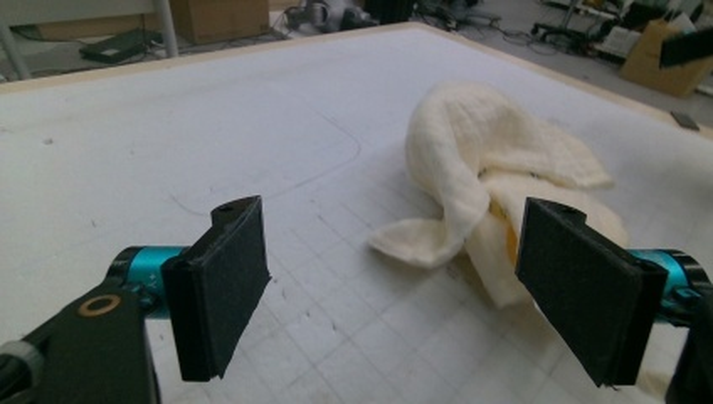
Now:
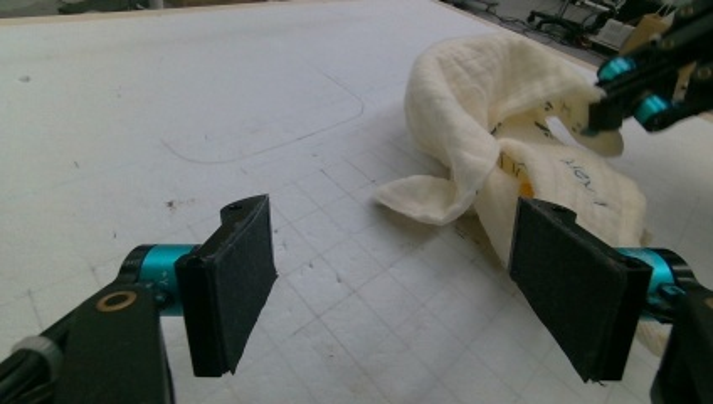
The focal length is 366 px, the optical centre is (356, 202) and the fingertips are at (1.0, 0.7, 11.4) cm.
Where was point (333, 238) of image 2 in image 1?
[330, 285]
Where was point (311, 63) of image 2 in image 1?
[311, 106]
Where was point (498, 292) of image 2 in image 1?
[489, 333]
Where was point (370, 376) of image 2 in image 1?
out of view
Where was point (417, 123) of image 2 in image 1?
[416, 162]
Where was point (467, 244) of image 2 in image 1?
[459, 285]
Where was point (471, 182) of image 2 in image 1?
[461, 230]
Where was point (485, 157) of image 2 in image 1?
[475, 207]
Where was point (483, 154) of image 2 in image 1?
[474, 204]
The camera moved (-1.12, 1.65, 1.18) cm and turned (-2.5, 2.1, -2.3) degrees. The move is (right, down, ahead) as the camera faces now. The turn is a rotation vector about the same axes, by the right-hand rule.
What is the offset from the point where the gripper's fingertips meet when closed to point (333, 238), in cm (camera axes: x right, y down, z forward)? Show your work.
In image 1: (330, 285)
Lens distortion: small
Without the rotation = (330, 285) rotated by (2.5, -2.1, 2.3) degrees = (314, 267)
Parallax in y = 267 - 238 = 29 px
Pixels from centre = 267 - 202 = 65 px
Depth = (focal length × move down - pixels from centre × move ahead) / parallax = (366 × 1.65 - 65 × 1.18) / 29 = (603.9 - 76.7) / 29 = 527.2 / 29 = 18.2 cm
Right of the camera = (x - centre x) × depth / focal length = (333 - 356) × 18.2 / 366 = -1.1 cm
Down from the camera = (y - centre y) × depth / focal length = (238 - 202) × 18.2 / 366 = 1.8 cm
Offset = (right, down, depth) - fingertips = (-1.1, 1.8, 18.2) - (1.0, 0.7, 11.4) = (-2.1, 1.1, 6.8) cm
Is that point where the fingertips would close? no
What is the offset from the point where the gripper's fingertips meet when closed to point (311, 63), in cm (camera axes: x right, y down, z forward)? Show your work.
In image 1: (311, 106)
Lens distortion: small
Without the rotation = (311, 106) rotated by (2.5, -2.1, 2.3) degrees = (301, 86)
Parallax in y = 86 - 63 = 23 px
Pixels from centre = 86 - 202 = -116 px
Depth = (focal length × move down - pixels from centre × move ahead) / parallax = (366 × 1.65 - (-116) × 1.18) / 23 = (603.9 - (-136.88)) / 23 = 740.78 / 23 = 32.2 cm
Right of the camera = (x - centre x) × depth / focal length = (311 - 356) × 32.2 / 366 = -4.0 cm
Down from the camera = (y - centre y) × depth / focal length = (63 - 202) × 32.2 / 366 = -12.2 cm
Offset = (right, down, depth) - fingertips = (-4.0, -12.2, 32.2) - (1.0, 0.7, 11.4) = (-5.0, -12.9, 20.8) cm
Is that point where the fingertips would close? no
